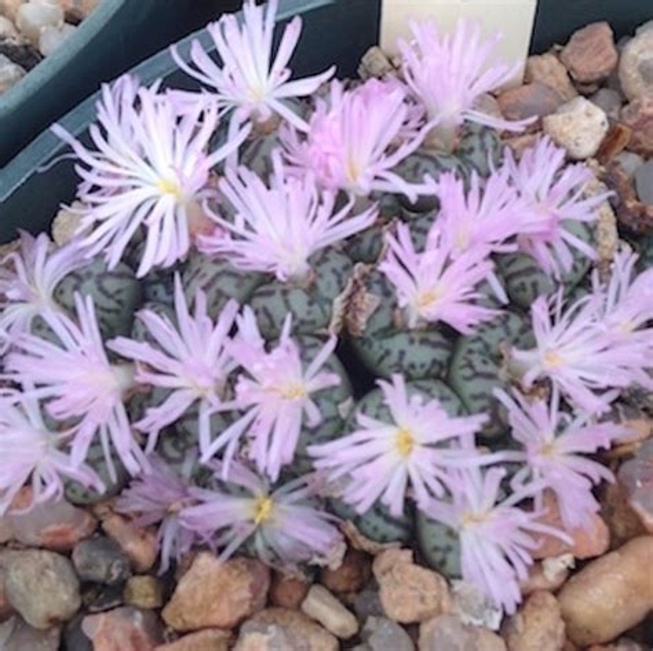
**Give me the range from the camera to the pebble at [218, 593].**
Roughly 9.1 in.

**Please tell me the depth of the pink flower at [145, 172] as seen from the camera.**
About 9.1 in.

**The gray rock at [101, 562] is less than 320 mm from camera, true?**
Yes

